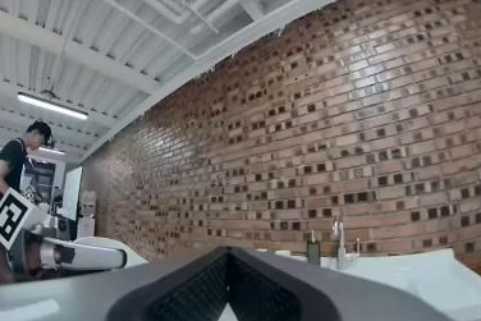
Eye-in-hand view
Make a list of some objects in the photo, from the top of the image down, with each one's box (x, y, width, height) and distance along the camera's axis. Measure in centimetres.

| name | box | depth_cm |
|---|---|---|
| chrome faucet | [333, 217, 14, 53] | 86.2 |
| dark soap bottle | [307, 230, 14, 37] | 81.3 |

